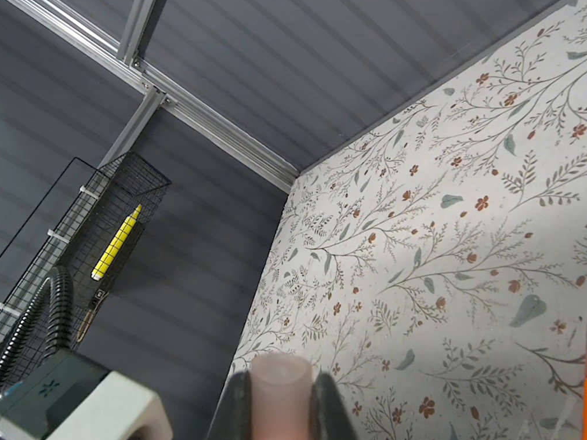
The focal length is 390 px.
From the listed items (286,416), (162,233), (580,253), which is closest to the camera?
(286,416)

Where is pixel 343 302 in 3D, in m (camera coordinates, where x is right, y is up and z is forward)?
(0.067, -0.103, 0.552)

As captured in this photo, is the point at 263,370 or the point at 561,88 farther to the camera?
the point at 561,88

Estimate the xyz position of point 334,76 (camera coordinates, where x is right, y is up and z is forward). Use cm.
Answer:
(7.5, 25.2, 70.3)

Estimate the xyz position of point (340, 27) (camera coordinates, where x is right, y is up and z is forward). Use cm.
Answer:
(7.7, 29.9, 61.7)

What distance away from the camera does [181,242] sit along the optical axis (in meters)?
0.81

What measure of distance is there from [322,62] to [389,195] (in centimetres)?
27.1

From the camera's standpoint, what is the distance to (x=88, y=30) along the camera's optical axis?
768 millimetres

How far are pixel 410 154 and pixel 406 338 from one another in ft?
0.86

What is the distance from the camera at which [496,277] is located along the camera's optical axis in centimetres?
37.4

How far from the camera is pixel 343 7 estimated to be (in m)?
0.58

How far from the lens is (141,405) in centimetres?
12.8

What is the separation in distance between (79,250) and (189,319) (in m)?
0.23

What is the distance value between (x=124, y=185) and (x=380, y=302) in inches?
20.78

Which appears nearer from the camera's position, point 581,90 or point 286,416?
point 286,416

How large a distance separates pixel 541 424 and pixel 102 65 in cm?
88.9

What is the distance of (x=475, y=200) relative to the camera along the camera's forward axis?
43.6cm

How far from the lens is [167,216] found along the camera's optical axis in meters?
0.80

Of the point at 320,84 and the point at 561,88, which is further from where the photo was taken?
the point at 320,84

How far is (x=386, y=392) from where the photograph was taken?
423 millimetres

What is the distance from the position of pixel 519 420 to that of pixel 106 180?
2.319ft

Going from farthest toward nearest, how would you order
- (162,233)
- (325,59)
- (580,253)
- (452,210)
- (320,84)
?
(162,233)
(320,84)
(325,59)
(452,210)
(580,253)

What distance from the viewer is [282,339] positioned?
64.1cm
